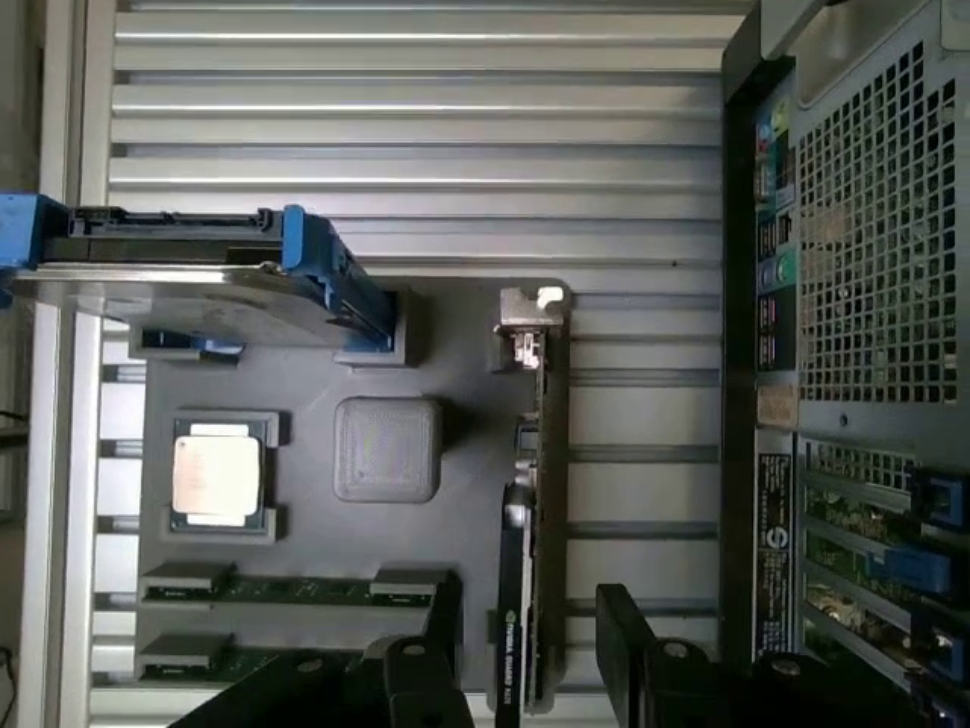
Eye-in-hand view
Depth estimate for the slatted metal table at (408, 123), please. [metres] Answer: 0.320 metres
open gripper how much for the grey block at (387, 449), in metres? Answer: 0.030 metres
Please tell me the depth of the square silver processor chip at (214, 473) as seen from the camera. [metres] Answer: 0.290 metres
Which is closer to where the photo was taken from, the grey block at (387, 449) or the gpu at (534, 501)? Answer: The grey block
